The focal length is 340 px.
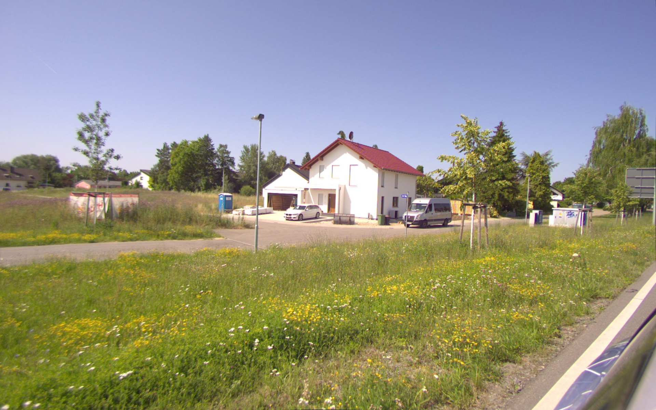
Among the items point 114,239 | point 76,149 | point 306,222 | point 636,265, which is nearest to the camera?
point 636,265

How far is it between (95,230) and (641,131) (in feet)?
221

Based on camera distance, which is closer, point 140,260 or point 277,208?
point 140,260

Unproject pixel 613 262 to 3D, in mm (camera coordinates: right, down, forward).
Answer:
(7092, 1448, 8289)

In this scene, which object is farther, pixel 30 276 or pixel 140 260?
pixel 140 260

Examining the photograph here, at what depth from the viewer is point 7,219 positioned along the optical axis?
51.6 feet

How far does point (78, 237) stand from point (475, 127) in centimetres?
1510

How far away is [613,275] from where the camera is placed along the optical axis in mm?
7133

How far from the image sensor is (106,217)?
51.0 feet

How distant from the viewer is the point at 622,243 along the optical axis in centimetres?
1177

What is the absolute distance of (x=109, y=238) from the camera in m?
14.1

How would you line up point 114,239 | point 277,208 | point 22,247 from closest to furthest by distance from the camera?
point 22,247, point 114,239, point 277,208

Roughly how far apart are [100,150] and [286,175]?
2310 inches

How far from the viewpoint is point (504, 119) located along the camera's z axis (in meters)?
50.1

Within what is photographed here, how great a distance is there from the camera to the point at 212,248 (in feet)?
44.3

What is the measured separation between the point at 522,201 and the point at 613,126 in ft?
52.8

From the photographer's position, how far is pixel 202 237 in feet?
54.0

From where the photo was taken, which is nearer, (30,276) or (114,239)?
(30,276)

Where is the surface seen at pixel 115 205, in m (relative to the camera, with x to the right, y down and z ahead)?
(-11.69, 0.26, 19.05)

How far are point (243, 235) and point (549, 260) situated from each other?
14434mm

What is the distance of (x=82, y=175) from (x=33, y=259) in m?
7.53

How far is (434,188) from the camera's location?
55506 mm

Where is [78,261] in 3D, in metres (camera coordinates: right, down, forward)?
(-6.76, 1.60, 9.34)
